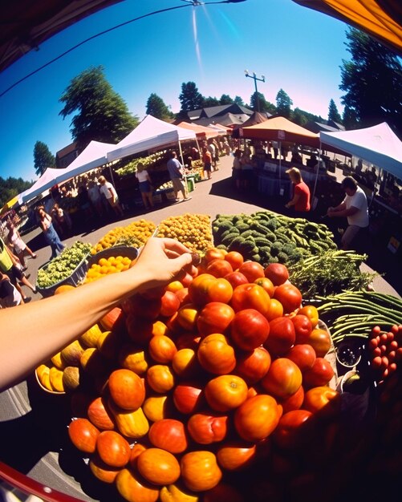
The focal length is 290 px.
For this image, is the red tomato at pixel (282, 378) less than 40 inches away from the camera? Yes
How far does pixel (359, 412) lie from the point of view of this shot? 22.3 inches
quick q: the ripe tomato at pixel (257, 418) farther from cam than pixel (207, 200)? No
Check: pixel (63, 164) nearer than 46 inches to camera? Yes
For this image, determine the depth of pixel (370, 107). 16.6 inches
Determine the distance from the red tomato at pixel (282, 378) to the ripe tomato at pixel (257, 418). 3.4 inches
